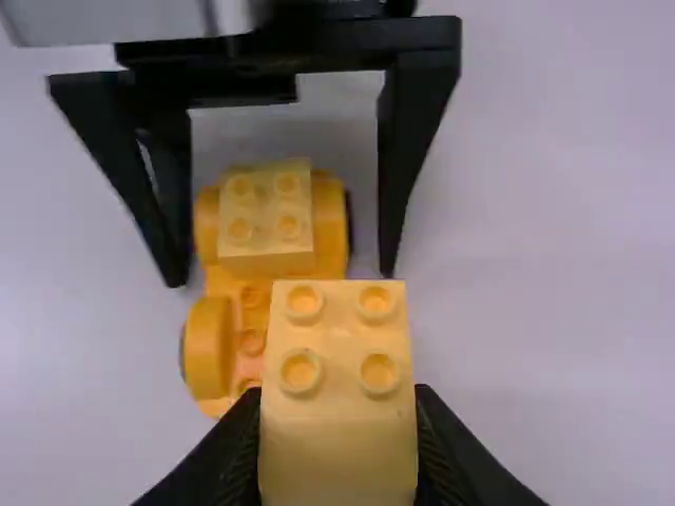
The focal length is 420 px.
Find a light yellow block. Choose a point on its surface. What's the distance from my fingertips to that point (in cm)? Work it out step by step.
Where the fingertips would meet: pixel (341, 409), depth: about 9.5 cm
Light yellow block: pixel (339, 422), depth: about 8.2 cm
Ahead = object depth - fingertip depth = 8.2 - 9.5 = -1.3 cm
Right of the fingertips: about -0.1 cm
Down from the fingertips: about -0.2 cm
Straight-line distance = sqrt(ahead^2 + right^2 + down^2) = sqrt((-1.3)^2 + (-0.1)^2 + (-0.2)^2) = 1.3 cm
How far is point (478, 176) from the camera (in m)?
0.195
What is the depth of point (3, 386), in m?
0.157
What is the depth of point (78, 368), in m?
0.159
